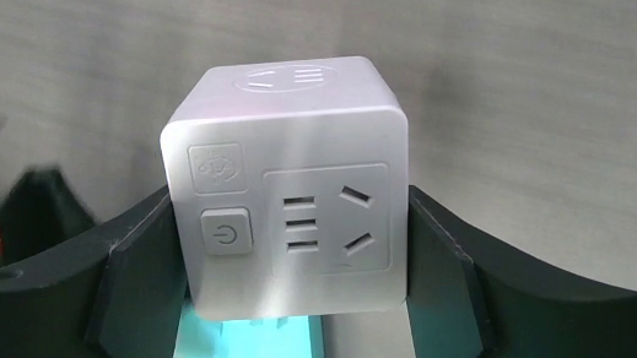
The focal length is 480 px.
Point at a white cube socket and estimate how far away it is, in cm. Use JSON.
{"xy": [285, 153], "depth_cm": 11.2}
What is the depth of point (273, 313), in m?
0.128
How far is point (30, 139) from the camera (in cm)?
36.0
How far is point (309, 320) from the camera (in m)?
0.254
